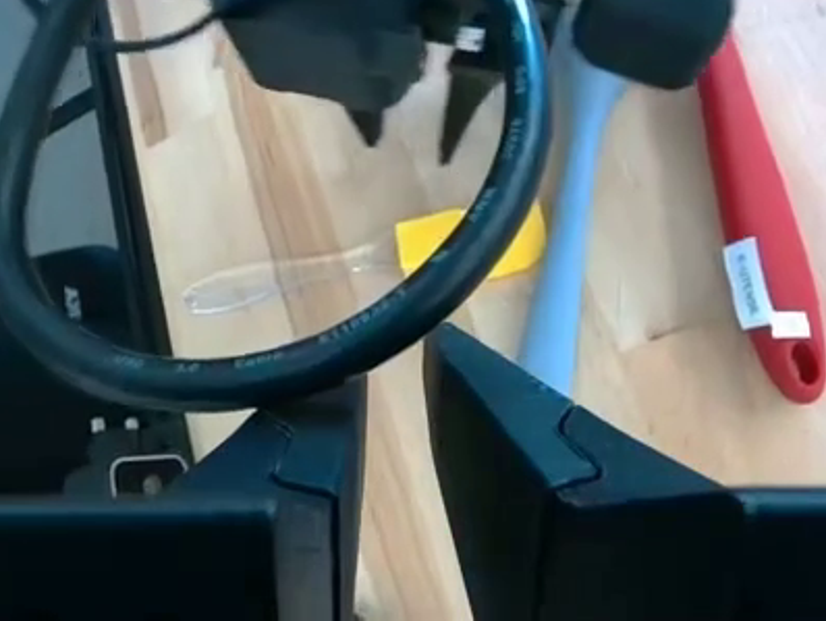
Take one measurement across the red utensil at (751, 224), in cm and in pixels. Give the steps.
Physical size: about 2.2 cm
Edges: (725, 231), (794, 214)
Apparent size = sqrt((794 - 725)^2 + (231 - 214)^2) = 71 px
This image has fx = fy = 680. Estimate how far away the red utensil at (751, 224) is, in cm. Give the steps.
Distance from the camera = focal length * physical size / apparent size = 680 * 2.2 / 71 = 21.1 cm
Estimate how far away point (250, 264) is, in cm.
31.8
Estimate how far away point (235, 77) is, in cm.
35.3
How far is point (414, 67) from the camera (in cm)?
16.2
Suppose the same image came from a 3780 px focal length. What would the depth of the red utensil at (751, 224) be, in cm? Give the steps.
Distance from the camera = focal length * physical size / apparent size = 3780 * 2.2 / 71 = 117.1 cm
